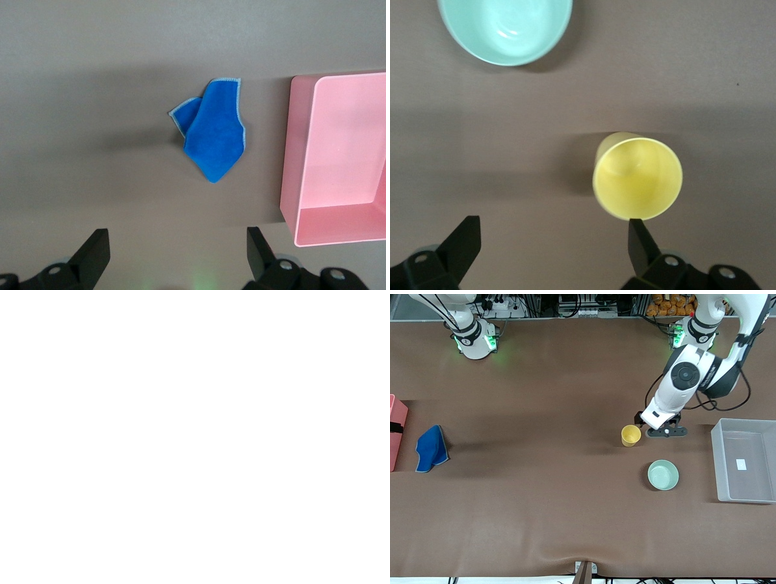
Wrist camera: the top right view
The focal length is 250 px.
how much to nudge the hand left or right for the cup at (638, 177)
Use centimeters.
8.6 centimeters to the right.
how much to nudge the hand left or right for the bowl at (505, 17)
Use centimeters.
5.9 centimeters to the left.
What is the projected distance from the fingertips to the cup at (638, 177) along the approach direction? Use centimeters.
11.9 centimeters.
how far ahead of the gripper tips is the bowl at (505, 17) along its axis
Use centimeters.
11.8 centimeters.
